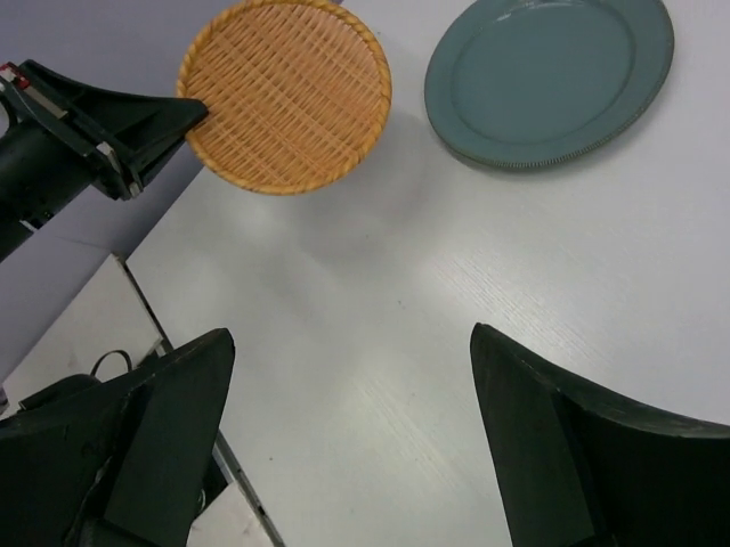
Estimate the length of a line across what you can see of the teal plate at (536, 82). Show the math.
Actual size: about 21.1 cm
Edge pixels: (426, 84), (662, 84)
Apparent size = 662 - 426 = 236 px
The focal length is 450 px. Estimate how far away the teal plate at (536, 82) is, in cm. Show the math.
Distance = focal length * actual size / apparent size = 450 * 21.1 / 236 = 40.2 cm
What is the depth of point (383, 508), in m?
0.391
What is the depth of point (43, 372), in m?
0.646
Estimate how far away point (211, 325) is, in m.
0.534
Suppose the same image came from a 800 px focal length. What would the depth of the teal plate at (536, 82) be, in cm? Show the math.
Distance = focal length * actual size / apparent size = 800 * 21.1 / 236 = 71.5 cm
